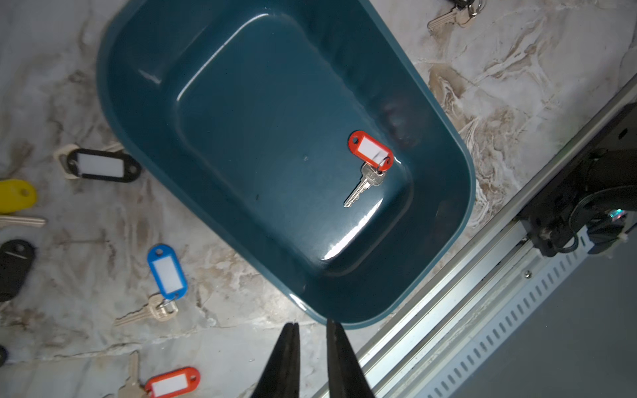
**Question:** Would a left-to-right scan of this photo reach the blue-tagged key at [162, 257] before the silver key at [372, 177]?
**Answer:** yes

**Question:** Would choosing the blue-tagged key at [162, 257] be an error if the request was for whichever of the blue-tagged key at [162, 257] and the red-tagged key at [375, 154] is further right in the image?
**Answer:** yes

**Question:** Looking through the wrist camera, on which side of the gripper would you find the red-tagged key at [375, 154]: left or right?
**Answer:** right

